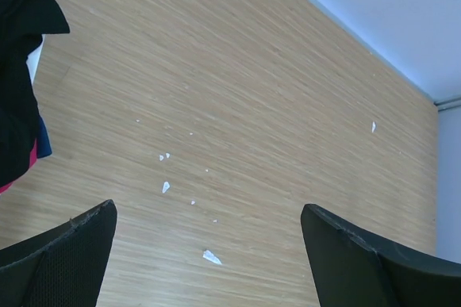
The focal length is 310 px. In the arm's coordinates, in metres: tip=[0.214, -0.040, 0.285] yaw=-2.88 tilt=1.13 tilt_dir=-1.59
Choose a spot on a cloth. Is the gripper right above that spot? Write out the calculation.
Cloth: pixel (6, 19)
Going straight down, the gripper lands at: (98, 218)
Error right in the picture ≈ -0.105 m
Error up in the picture ≈ 0.157 m
Picture right, in the arm's axes = (cos(yaw), sin(yaw)) = (cos(-2.88), sin(-2.88)) = (-0.966, -0.259)
Picture up, in the arm's axes = (-sin(yaw), cos(yaw)) = (0.259, -0.966)
Move = error right × picture right + error up × picture up = -0.105 × (-0.966, -0.259) + 0.157 × (0.259, -0.966) = (0.142, -0.124) m
Target = tip + move = (0.214, -0.040) + (0.142, -0.124) = (0.356, -0.164) m
Length of the move = √(0.142² + (-0.124)²) = 0.189 m
Lined up (within 0.02 m)? 0.189 ≥ 0.02, so no
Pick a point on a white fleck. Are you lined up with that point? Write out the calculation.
White fleck: pixel (207, 255)
Going straight down, the gripper lands at: (98, 218)
Error right in the picture ≈ 0.155 m
Error up in the picture ≈ -0.052 m
Picture right, in the arm's axes = (cos(yaw), sin(yaw)) = (cos(-2.88), sin(-2.88)) = (-0.966, -0.259)
Picture up, in the arm's axes = (-sin(yaw), cos(yaw)) = (0.259, -0.966)
Move = error right × picture right + error up × picture up = 0.155 × (-0.966, -0.259) + (-0.052) × (0.259, -0.966) = (-0.163, 0.010) m
Target = tip + move = (0.214, -0.040) + (-0.163, 0.010) = (0.051, -0.030) m
Length of the move = √((-0.163)² + 0.010²) = 0.163 m
Lined up (within 0.02 m)? 0.163 ≥ 0.02, so no
